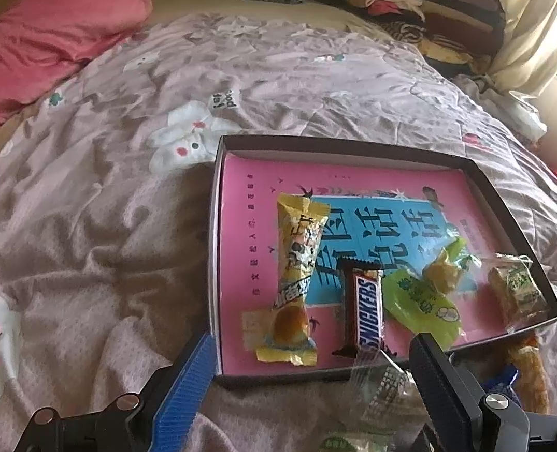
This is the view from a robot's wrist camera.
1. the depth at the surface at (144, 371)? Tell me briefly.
Roughly 16 cm from the viewpoint.
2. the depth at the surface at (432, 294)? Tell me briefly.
Roughly 23 cm from the viewpoint.
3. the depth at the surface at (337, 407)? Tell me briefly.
Roughly 17 cm from the viewpoint.
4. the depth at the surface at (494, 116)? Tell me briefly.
Roughly 118 cm from the viewpoint.
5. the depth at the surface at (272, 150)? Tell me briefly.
Roughly 32 cm from the viewpoint.
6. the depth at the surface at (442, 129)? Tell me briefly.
Roughly 47 cm from the viewpoint.
